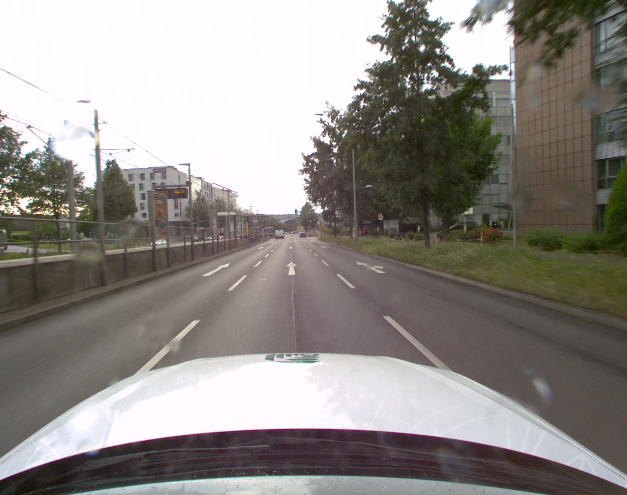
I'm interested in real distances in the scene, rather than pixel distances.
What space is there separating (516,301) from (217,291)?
6.78 m

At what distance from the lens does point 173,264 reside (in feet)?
46.7

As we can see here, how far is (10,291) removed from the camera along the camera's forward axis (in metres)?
5.78

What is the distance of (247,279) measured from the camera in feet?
34.7

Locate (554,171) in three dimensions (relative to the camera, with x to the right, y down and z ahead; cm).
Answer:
(2125, -671, 3093)

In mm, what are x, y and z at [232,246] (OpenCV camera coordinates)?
(-7213, -124, 28306)

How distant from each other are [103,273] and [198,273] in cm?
392

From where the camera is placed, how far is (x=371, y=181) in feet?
113

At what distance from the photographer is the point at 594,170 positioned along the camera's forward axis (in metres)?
28.5

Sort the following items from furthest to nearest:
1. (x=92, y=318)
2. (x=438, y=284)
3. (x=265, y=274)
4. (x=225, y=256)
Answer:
(x=225, y=256), (x=265, y=274), (x=438, y=284), (x=92, y=318)

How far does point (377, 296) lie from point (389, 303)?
74 centimetres

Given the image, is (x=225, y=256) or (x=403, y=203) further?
(x=225, y=256)

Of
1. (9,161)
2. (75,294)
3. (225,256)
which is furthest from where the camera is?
(9,161)

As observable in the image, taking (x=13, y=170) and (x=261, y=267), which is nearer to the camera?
(x=261, y=267)

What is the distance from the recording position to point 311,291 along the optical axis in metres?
8.51

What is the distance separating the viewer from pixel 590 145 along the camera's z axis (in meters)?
28.2

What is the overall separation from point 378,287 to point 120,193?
163ft

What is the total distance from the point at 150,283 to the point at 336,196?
2364 centimetres

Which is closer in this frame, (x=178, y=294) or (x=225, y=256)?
(x=178, y=294)

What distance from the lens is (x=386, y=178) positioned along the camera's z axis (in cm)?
1649

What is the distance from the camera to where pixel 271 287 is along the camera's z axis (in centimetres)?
902

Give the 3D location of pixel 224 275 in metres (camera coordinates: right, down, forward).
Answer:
(-3.24, 0.97, 11.71)

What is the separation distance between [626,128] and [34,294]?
1083cm
